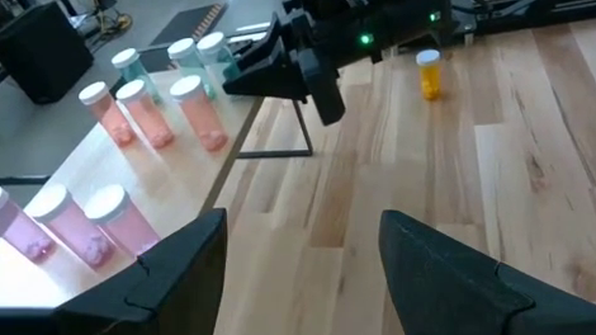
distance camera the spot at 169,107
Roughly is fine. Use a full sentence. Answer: The distance from the camera to the spot at 169,107 is 16 in.
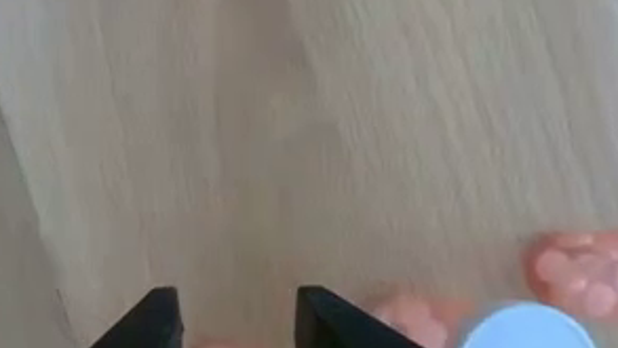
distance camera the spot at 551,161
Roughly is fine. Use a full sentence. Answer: The distance from the camera to the spot at 551,161 is 8 in.
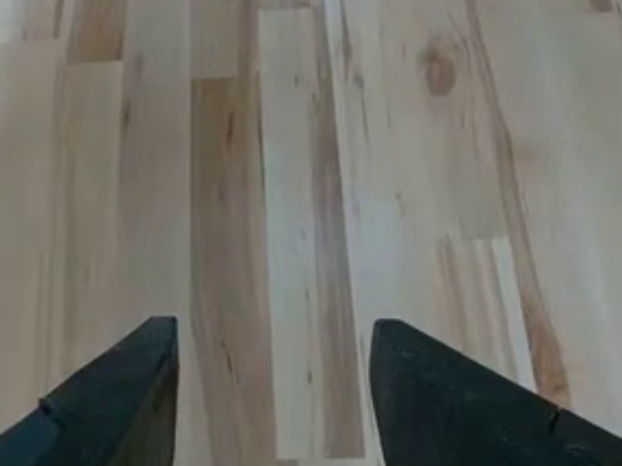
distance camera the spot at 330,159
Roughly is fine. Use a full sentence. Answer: The distance from the camera to the spot at 330,159 is 16 in.
